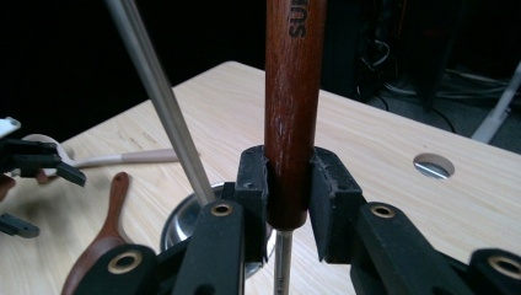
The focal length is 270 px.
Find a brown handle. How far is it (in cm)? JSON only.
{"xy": [295, 19], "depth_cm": 7.4}
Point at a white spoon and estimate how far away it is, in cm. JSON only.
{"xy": [154, 156], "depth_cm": 43.8}
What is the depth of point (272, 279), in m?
0.278
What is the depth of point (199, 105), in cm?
56.8
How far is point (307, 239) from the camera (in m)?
0.308
